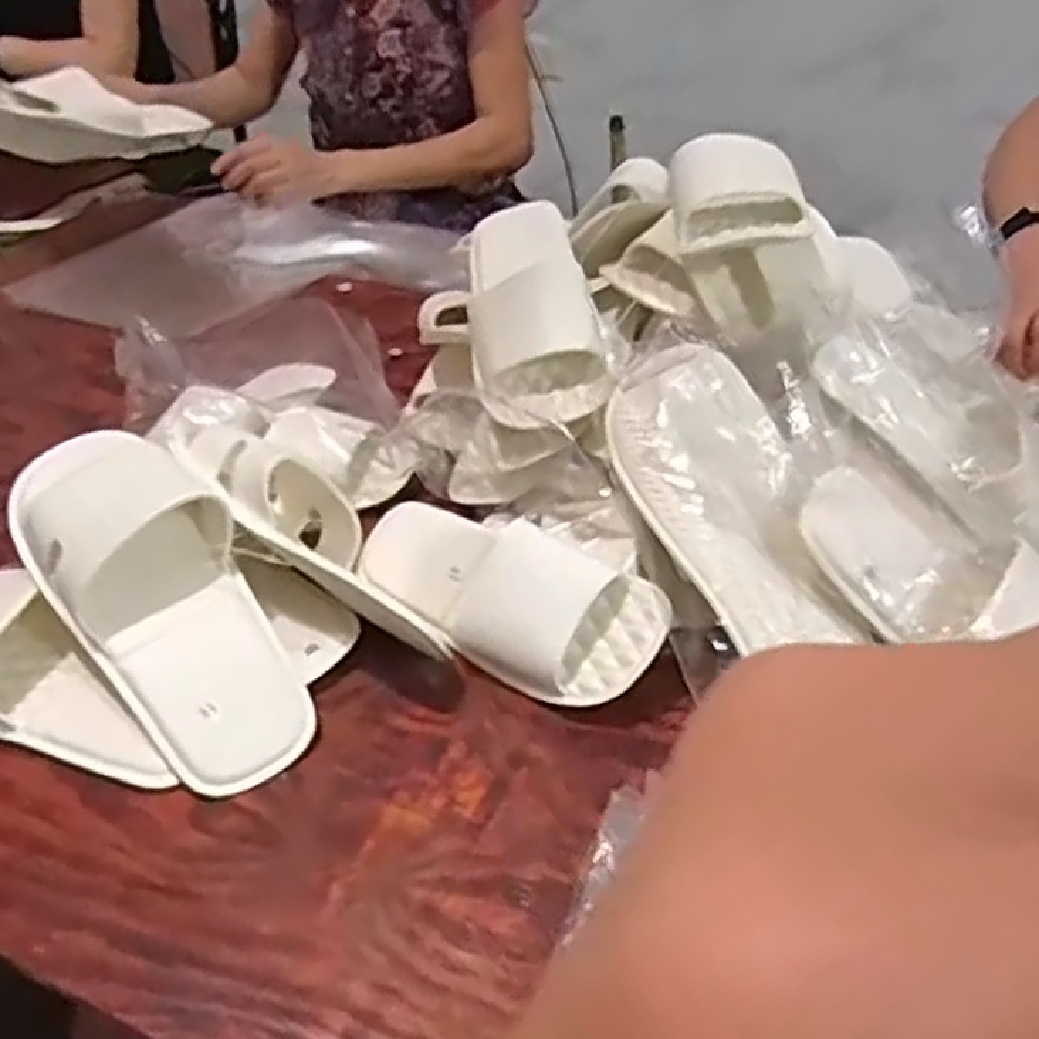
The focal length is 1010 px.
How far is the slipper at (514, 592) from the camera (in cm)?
67.6
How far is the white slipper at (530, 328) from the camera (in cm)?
75.9
